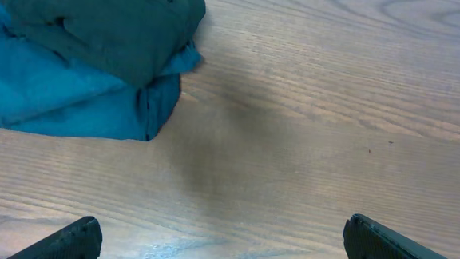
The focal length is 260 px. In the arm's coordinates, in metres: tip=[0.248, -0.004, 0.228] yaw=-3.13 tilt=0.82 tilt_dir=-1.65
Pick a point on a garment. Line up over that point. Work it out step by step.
Garment: at (40, 93)
Going straight down, the gripper lands at: (203, 233)
Offset right in the picture ~ -0.186 m
Offset up in the picture ~ 0.142 m
Picture right, in the arm's axes = (cos(yaw), sin(yaw)) = (cos(-3.13), sin(-3.13)) = (-1.000, -0.012)
Picture up, in the arm's axes = (-sin(yaw), cos(yaw)) = (0.012, -1.000)
Move = offset right * picture right + offset up * picture up = -0.186 * (-1.000, -0.012) + 0.142 * (0.012, -1.000) = (0.188, -0.140) m
Goal = tip + move = (0.248, -0.004) + (0.188, -0.140) = (0.436, -0.144) m
Distance to move = sqrt(0.188**2 + (-0.140)**2) = 0.234 m
Lined up to begin with (within 0.02 m)? 0.234 >= 0.02, so no
